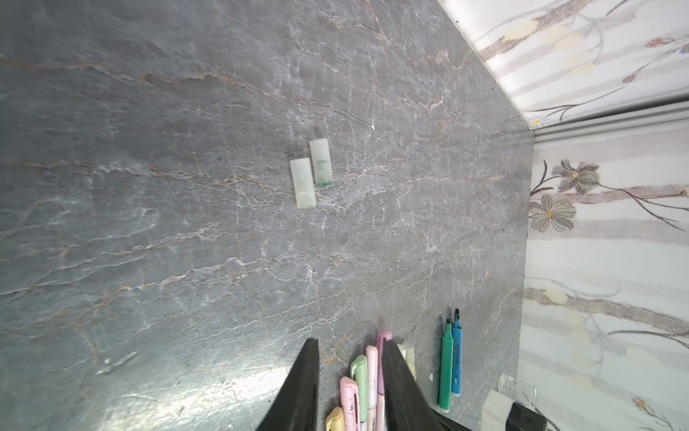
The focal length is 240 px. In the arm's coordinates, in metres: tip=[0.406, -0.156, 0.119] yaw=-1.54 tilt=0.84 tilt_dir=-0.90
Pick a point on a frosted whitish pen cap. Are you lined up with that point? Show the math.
Frosted whitish pen cap: at (300, 165)
Where the gripper would land if lowered vertically: (251, 288)
Offset right in the image ≈ 0.030 m
Offset up in the image ≈ 0.084 m
Image right, in the arm's axes = (cos(yaw), sin(yaw)) = (cos(-1.54), sin(-1.54)) = (0.031, -1.000)
Image up, in the arm's axes = (-sin(yaw), cos(yaw)) = (1.000, 0.031)
Move = offset right × image right + offset up × image up = 0.030 × (0.031, -1.000) + 0.084 × (1.000, 0.031) = (0.085, -0.027) m
Target = tip + move = (0.406, -0.156) + (0.085, -0.027) = (0.491, -0.183) m
Length of the move = √(0.085² + (-0.027)²) = 0.089 m
Lined up (within 0.02 m)? 0.089 ≥ 0.02, so no
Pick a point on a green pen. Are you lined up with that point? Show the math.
Green pen: at (360, 365)
Where the gripper would land if lowered vertically: (251, 288)
Offset right in the image ≈ 0.099 m
Offset up in the image ≈ -0.088 m
Image right, in the arm's axes = (cos(yaw), sin(yaw)) = (cos(-1.54), sin(-1.54)) = (0.031, -1.000)
Image up, in the arm's axes = (-sin(yaw), cos(yaw)) = (1.000, 0.031)
Move = offset right × image right + offset up × image up = 0.099 × (0.031, -1.000) + (-0.088) × (1.000, 0.031) = (-0.085, -0.102) m
Target = tip + move = (0.406, -0.156) + (-0.085, -0.102) = (0.321, -0.258) m
Length of the move = √((-0.085)² + (-0.102)²) = 0.133 m
Lined up (within 0.02 m)? 0.133 ≥ 0.02, so no
